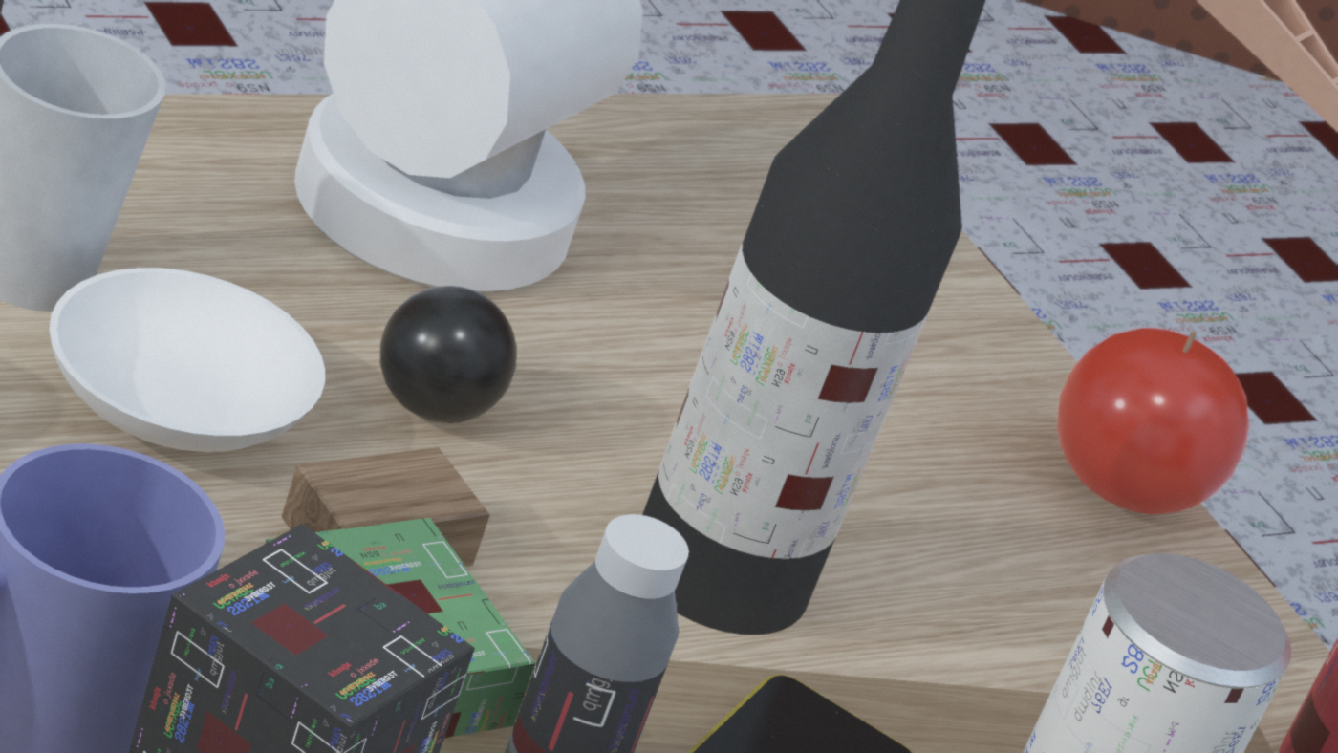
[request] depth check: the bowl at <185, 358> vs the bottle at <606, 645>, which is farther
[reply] the bowl
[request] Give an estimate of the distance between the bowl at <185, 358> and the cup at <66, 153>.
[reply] ~0.10 metres
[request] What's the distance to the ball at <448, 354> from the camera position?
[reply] ~1.32 metres
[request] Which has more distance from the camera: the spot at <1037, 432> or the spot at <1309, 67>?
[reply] the spot at <1037, 432>
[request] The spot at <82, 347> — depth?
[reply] ~1.31 metres
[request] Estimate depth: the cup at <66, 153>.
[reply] ~1.28 metres
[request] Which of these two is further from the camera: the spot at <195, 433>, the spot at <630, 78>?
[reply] the spot at <630, 78>
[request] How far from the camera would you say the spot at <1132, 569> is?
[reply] ~1.21 metres
